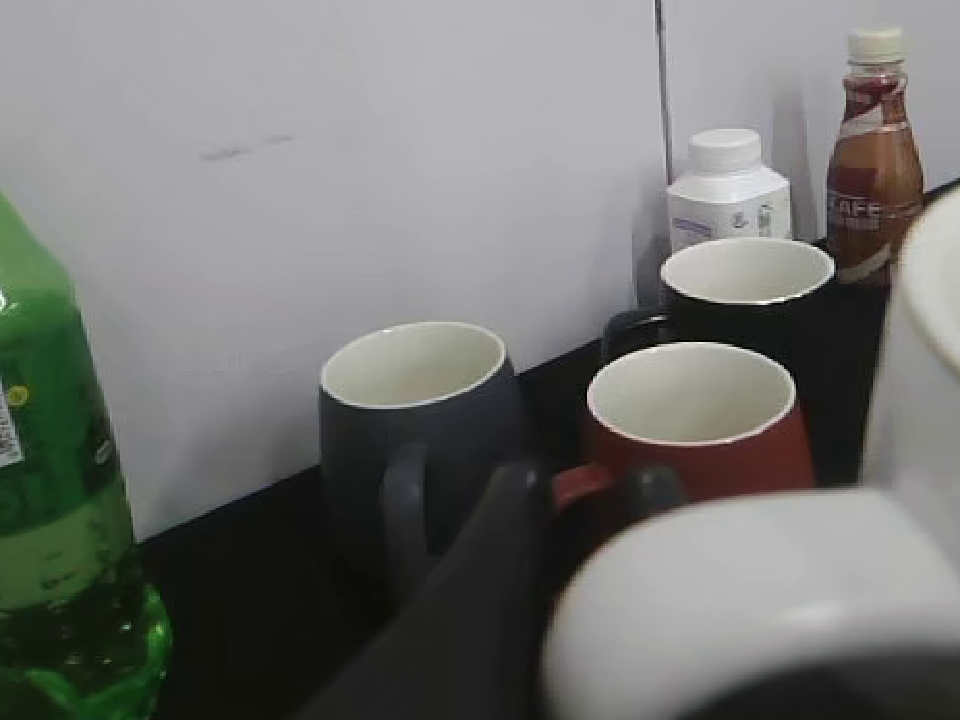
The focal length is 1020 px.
Tell me the distance from the viewpoint to the small brown coffee bottle at (x=876, y=177).
A) 0.63 m B) 0.43 m
A) 0.63 m
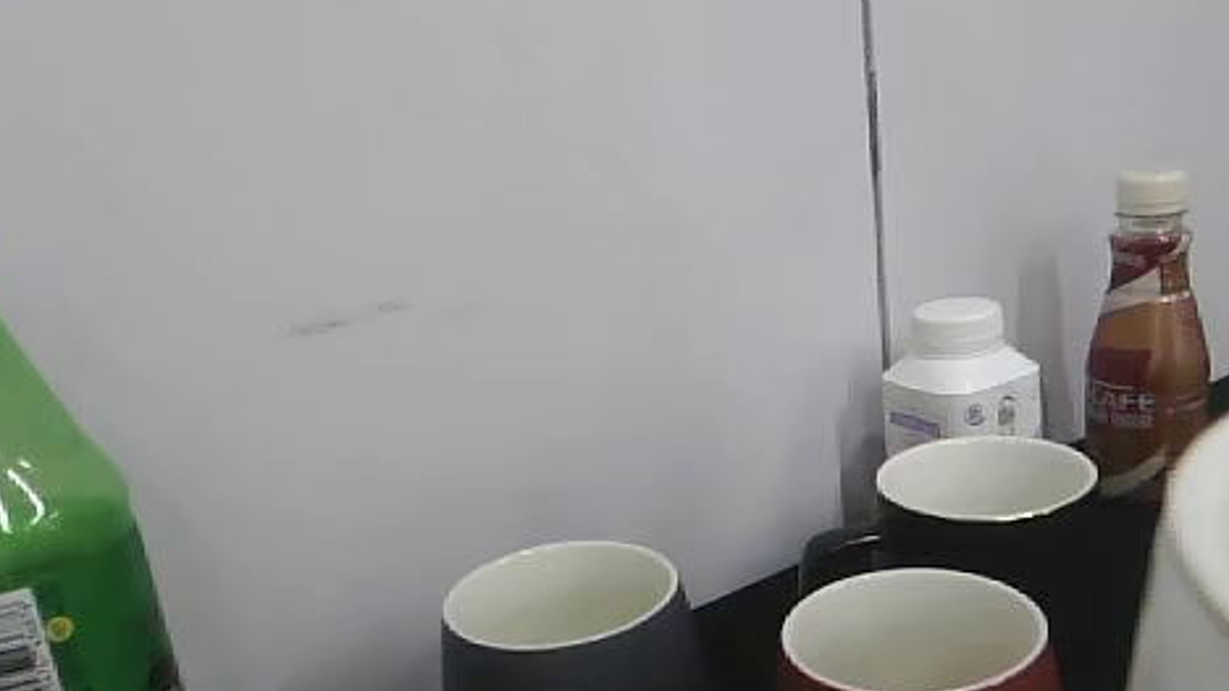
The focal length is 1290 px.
Tell me the distance from the viewpoint to the small brown coffee bottle at (x=1146, y=366).
A) 0.17 m B) 0.63 m C) 0.33 m D) 0.09 m
B) 0.63 m
